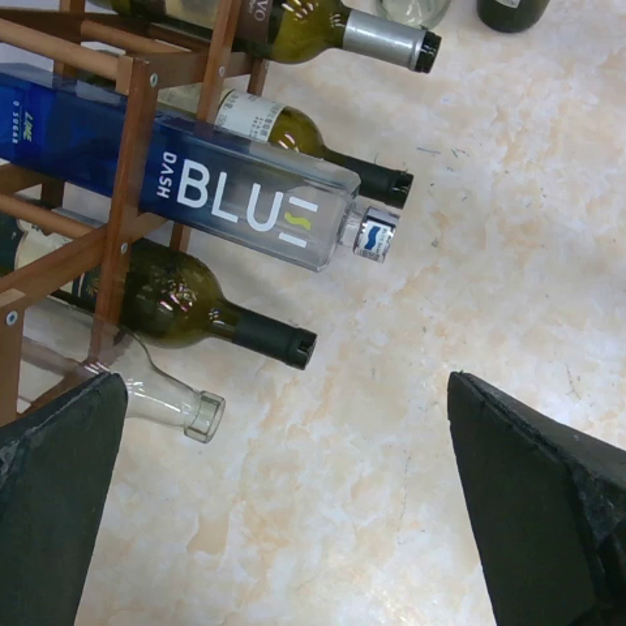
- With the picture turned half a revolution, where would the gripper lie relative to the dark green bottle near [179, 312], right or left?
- Left.
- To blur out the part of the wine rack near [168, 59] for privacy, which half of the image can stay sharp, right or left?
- Right.
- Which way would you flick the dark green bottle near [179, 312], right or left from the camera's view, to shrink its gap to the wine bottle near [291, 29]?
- Right.
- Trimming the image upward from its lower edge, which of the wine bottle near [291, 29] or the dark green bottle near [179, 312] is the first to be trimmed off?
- The dark green bottle.
